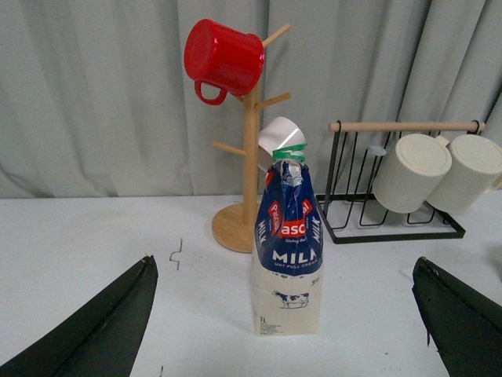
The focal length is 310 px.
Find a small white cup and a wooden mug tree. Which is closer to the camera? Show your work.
Small white cup: pixel (281, 133), depth ≈ 46.6 cm
Wooden mug tree: pixel (232, 225), depth ≈ 51.7 cm
Depths: 46.6 < 51.7
Closer to the camera: small white cup
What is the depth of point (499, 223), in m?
0.56
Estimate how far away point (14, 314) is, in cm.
38.5
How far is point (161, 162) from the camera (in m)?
0.56
